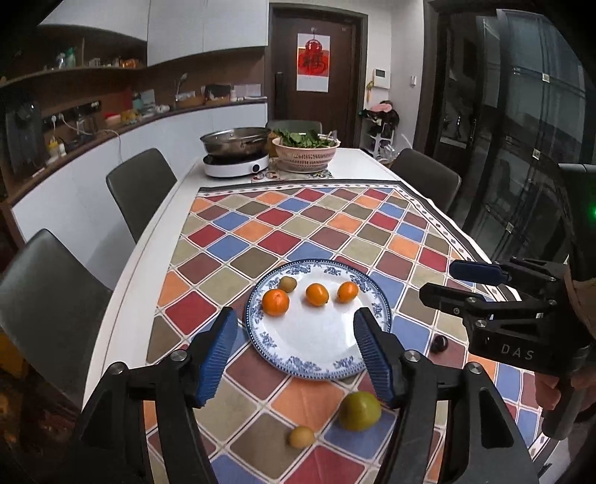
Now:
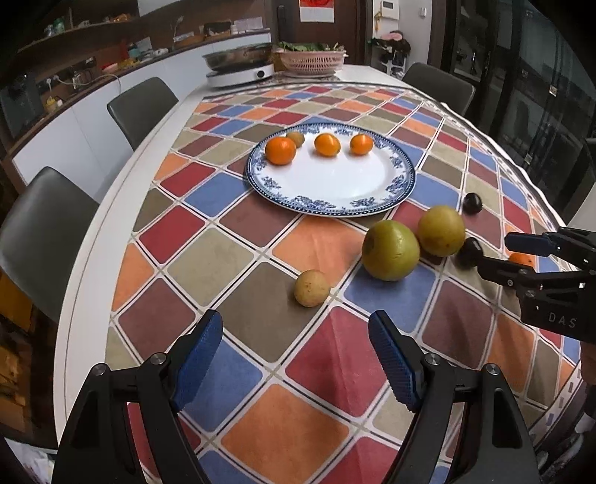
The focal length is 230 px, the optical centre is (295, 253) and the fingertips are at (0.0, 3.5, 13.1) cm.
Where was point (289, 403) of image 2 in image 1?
out of view
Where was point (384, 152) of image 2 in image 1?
[367, 297]
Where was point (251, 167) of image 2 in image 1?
[250, 319]
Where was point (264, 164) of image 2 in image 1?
[261, 314]
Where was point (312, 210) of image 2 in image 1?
[302, 374]
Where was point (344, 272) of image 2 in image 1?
[325, 421]
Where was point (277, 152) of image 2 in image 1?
[272, 307]
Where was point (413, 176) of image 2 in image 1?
[389, 327]
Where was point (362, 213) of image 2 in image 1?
[342, 375]
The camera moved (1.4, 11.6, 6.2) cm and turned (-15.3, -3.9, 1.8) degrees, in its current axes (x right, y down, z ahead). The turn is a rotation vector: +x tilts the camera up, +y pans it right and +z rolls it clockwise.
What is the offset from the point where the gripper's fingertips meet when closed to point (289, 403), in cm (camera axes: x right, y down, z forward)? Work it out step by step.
Match in image 1: out of view, so can't triangulate
Depth ≈ 13.5 cm
Right of the camera ≈ -0.4 cm
Down from the camera ≈ 10.4 cm
Offset = (right, down, depth) - fingertips = (-0.4, 10.4, 13.5) - (0.0, 3.5, 13.1) = (-0.4, 6.9, 0.4) cm
Between the fingers? no
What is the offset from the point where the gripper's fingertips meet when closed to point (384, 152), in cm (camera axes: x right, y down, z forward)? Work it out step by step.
Match in image 1: (367, 297)
Lens distortion: too large to triangulate
Depth ≈ 28.7 cm
Right of the camera ≈ 12.7 cm
Down from the camera ≈ -14.4 cm
Offset = (right, down, depth) - fingertips = (12.7, -14.4, 28.7) - (0.0, 3.5, 13.1) = (12.7, -17.9, 15.6) cm
Between the fingers? no
